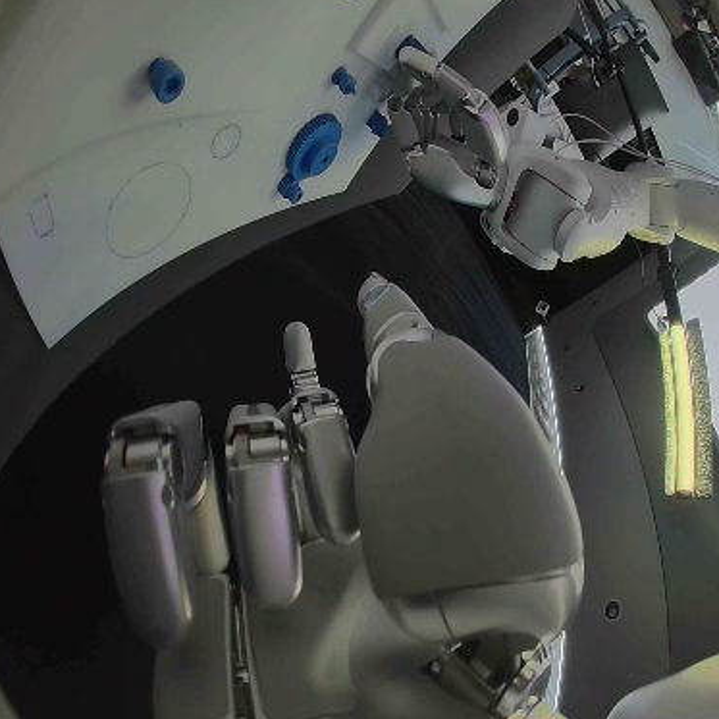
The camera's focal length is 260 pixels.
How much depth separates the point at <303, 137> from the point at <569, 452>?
45 in
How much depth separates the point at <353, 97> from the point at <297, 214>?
6 in
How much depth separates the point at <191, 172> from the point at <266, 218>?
6 in
